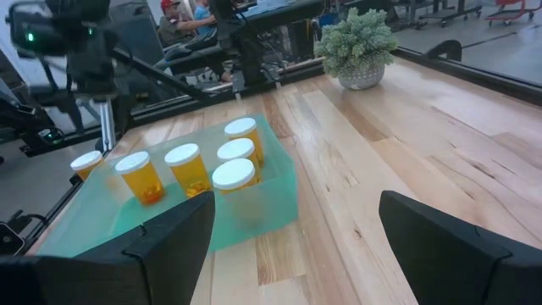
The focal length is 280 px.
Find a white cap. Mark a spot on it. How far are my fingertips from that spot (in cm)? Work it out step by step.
Where the fingertips would meet: at (299, 201), depth ≈ 10.9 cm
White cap: at (234, 173), depth ≈ 27.4 cm
Forward = object depth - fingertip depth = 27.4 - 10.9 = 16.5 cm
Right of the fingertips ≈ -4.9 cm
Down from the fingertips ≈ 0.0 cm
Straight-line distance = √(forward² + right² + down²) = √(16.5² + (-4.9)² + 0.0²) = 17.2 cm
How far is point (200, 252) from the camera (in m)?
0.090
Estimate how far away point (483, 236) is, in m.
0.067
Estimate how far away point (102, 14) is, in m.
0.459
